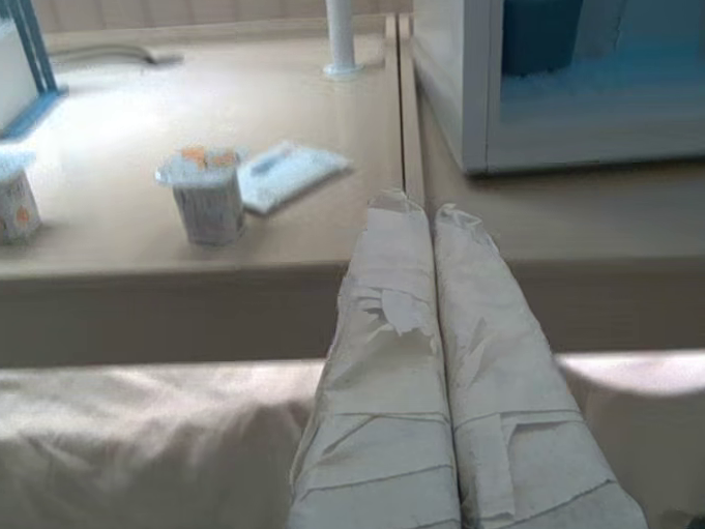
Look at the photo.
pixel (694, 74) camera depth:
65.0 centimeters.
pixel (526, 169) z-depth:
61.3 centimeters.
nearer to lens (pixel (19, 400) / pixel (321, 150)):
Pixel (321, 150).
